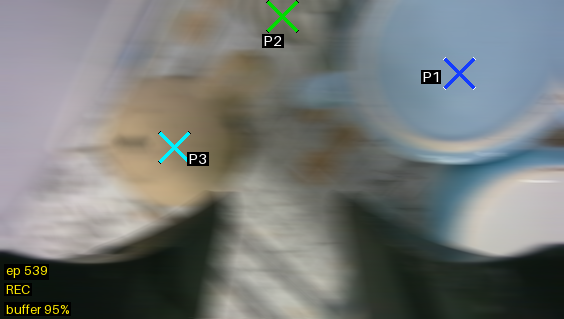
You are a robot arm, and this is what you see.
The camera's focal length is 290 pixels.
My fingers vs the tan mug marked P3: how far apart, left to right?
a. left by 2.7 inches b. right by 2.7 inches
a.
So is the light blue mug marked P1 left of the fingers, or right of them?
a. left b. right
b.
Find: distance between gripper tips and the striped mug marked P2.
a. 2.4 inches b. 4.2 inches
b.
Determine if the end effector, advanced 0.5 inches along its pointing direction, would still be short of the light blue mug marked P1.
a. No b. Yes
b.
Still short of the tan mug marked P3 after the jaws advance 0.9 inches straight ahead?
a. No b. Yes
b.
